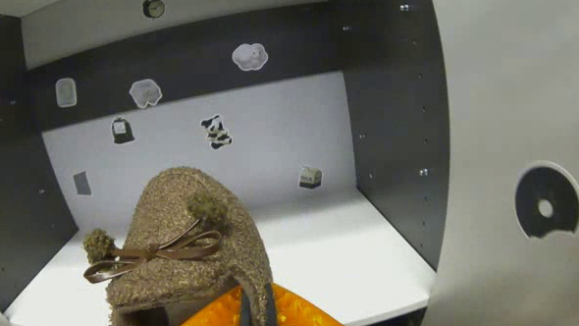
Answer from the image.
[request] Is point (x=343, y=206) more distant from the camera than 100 cm? Yes or no?
[reply] no
[request] From the camera's point of view, is the brown fuzzy shoe seen at (x=182, y=246) more than 30 cm away? Yes or no?
[reply] no
[request] Find the distance between point (x=73, y=224) and the camera. A rough figure will do.
[reply] approx. 49 cm
[request] Is the camera more than 30 cm away from point (x=69, y=92)? Yes or no?
[reply] yes
[request] Less than 40 cm between the lens and point (x=443, y=13)? Yes or no?
[reply] yes
[request] Point (x=373, y=120) and the brown fuzzy shoe seen at (x=182, y=246): distance? A rough figure will do.
[reply] approx. 33 cm
[request] Let me know the depth of point (x=373, y=120). A rough figure will do.
[reply] approx. 41 cm
[request] If I drew a straight line from point (x=443, y=13) to point (x=73, y=224), how long would it be? A rough figure will do.
[reply] approx. 65 cm
